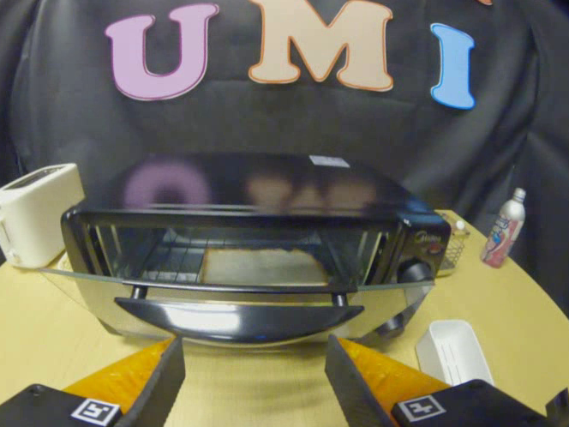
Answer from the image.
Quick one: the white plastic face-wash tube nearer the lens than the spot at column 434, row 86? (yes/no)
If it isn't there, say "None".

None

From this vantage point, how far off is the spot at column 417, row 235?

~213 mm

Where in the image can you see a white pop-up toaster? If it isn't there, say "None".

column 34, row 213

